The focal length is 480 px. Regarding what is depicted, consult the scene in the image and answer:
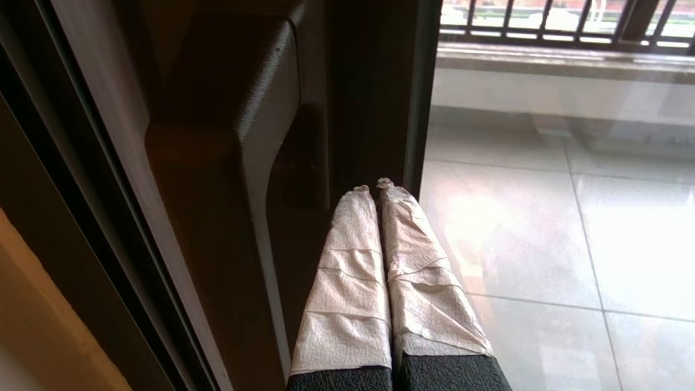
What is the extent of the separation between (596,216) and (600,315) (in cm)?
40.5

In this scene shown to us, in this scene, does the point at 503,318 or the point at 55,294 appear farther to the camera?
the point at 503,318

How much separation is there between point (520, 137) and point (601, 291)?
739 mm

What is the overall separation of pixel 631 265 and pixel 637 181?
406 millimetres

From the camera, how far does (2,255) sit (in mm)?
210

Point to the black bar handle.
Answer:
(262, 104)

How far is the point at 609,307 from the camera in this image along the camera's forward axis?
136.5 cm

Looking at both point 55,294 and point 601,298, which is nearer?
point 55,294

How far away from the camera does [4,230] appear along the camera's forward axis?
0.209 meters

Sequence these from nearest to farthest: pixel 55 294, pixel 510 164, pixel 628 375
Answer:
pixel 55 294
pixel 628 375
pixel 510 164

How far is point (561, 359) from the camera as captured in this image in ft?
4.098

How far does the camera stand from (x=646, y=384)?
3.910 ft

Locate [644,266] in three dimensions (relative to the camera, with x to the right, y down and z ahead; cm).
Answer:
(90.7, 22.0, 146.9)

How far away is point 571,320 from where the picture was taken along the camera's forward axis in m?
1.338

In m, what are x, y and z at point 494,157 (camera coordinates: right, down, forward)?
(0.559, -0.140, 1.861)

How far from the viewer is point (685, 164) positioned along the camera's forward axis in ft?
5.881

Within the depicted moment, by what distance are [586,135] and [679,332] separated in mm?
871

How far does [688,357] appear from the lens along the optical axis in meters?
1.244
